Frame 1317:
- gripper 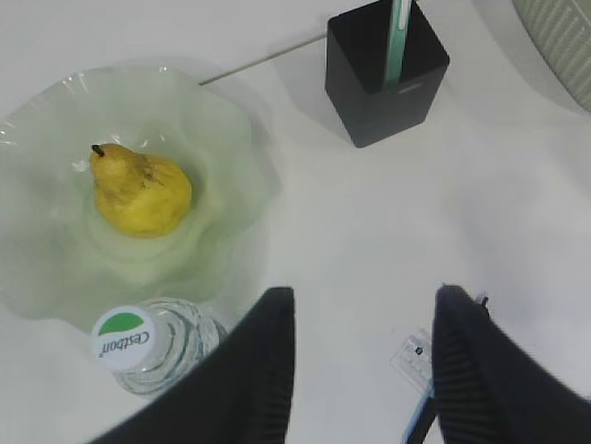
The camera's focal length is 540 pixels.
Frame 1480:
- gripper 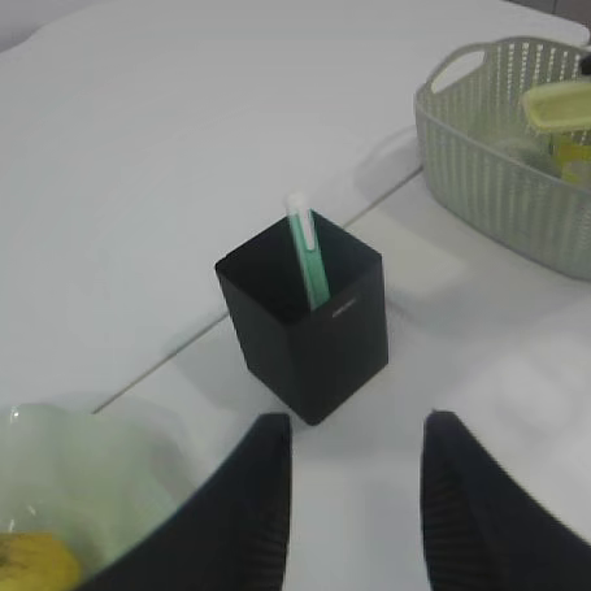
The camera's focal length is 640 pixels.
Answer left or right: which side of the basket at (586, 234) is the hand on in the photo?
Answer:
Left
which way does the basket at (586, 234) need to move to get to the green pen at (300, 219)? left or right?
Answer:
Left
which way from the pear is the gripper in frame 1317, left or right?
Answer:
Right
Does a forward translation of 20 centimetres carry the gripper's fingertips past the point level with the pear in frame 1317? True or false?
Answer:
False
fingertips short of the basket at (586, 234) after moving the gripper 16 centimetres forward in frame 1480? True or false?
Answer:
True
